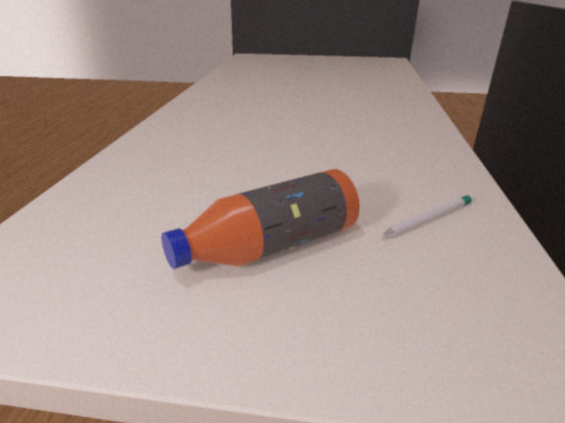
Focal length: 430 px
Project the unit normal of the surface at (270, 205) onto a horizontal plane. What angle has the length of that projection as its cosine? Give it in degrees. 56
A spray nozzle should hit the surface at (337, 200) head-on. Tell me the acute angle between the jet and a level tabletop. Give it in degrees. 31
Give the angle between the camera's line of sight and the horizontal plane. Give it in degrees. 28
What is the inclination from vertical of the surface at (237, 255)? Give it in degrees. 12
